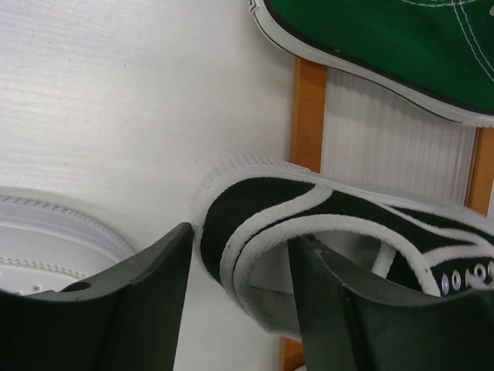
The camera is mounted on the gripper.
| the white sneaker at (54, 246) distance from fingertips | 0.094 metres |
| fingertips to the shoe at (426, 49) | 0.133 metres |
